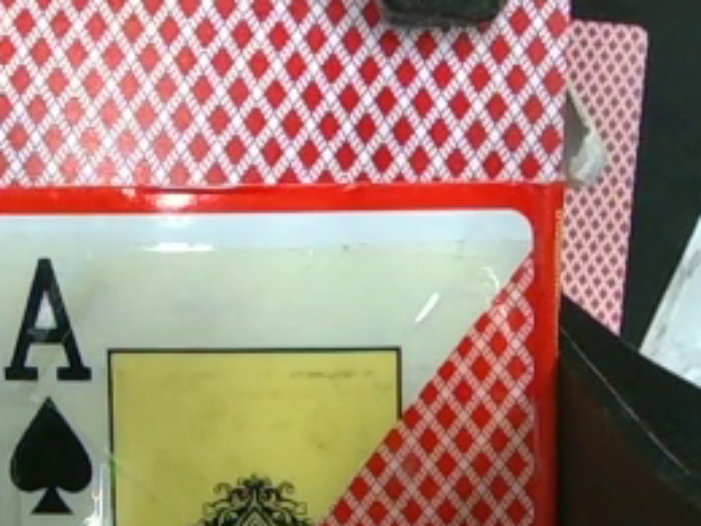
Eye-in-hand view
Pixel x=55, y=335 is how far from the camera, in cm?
Roughly 11.3 cm.

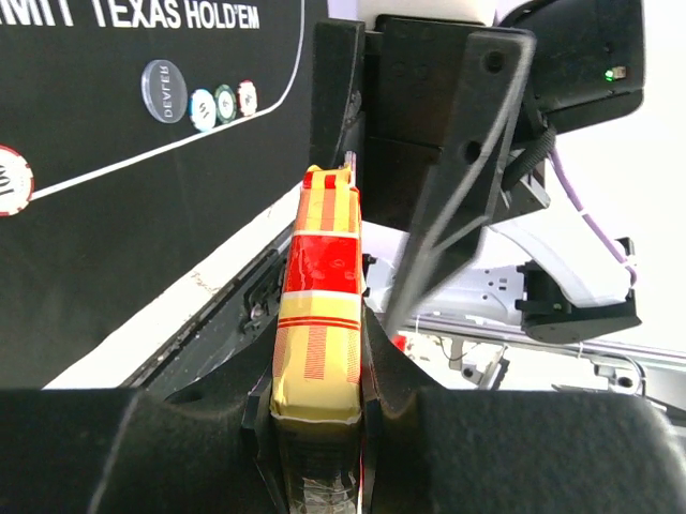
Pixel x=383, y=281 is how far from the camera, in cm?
Roughly 55.3 cm.

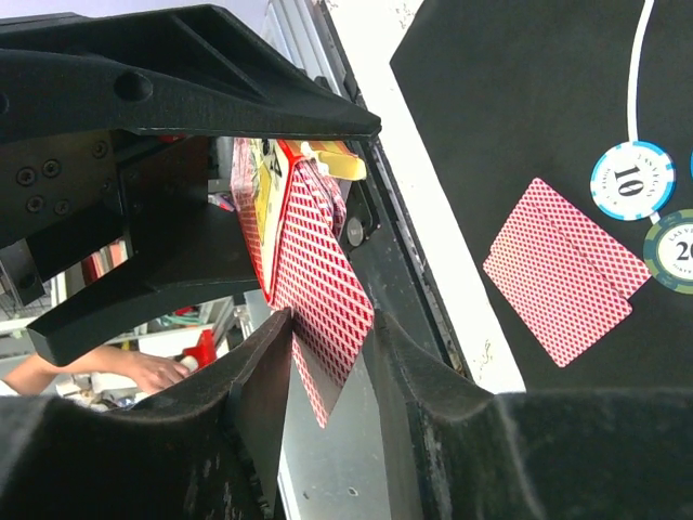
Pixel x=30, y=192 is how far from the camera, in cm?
Roughly 13.0 cm.

